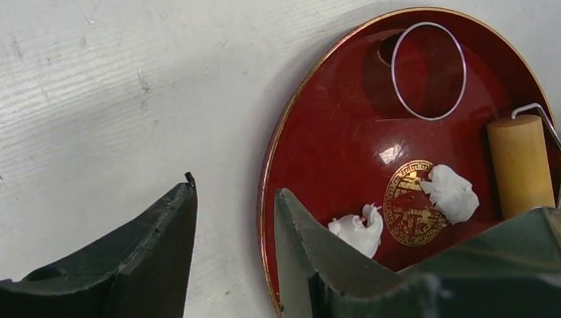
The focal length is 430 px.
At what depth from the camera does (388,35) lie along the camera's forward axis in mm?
329

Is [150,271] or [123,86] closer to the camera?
[150,271]

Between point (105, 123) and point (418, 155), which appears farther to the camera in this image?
point (418, 155)

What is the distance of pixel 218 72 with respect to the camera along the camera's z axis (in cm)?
28.0

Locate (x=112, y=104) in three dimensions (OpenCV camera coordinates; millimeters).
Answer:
(-101, -33, 250)

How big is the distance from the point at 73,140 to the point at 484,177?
1.100 feet

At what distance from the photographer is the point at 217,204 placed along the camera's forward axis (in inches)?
11.21

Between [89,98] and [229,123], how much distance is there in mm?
89

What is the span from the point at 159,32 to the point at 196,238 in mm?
134

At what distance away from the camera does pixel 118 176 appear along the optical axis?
0.25 meters

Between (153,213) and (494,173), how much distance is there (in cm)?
36.3

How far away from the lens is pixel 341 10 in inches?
12.60

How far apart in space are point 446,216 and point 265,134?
177 mm

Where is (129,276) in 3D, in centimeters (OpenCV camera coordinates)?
(-2.6, 2.0, 7.2)

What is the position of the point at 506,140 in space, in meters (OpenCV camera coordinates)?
(0.186, -0.015, 0.367)

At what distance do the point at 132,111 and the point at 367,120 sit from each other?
6.85 inches

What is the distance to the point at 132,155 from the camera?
0.26 metres

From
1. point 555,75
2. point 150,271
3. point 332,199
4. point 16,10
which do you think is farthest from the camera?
point 555,75

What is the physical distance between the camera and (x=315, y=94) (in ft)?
1.02

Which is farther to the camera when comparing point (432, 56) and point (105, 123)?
point (432, 56)

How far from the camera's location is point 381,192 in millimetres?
342

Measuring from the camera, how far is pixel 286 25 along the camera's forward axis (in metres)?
0.30

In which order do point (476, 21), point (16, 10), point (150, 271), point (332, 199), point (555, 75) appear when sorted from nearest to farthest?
point (150, 271), point (16, 10), point (332, 199), point (476, 21), point (555, 75)
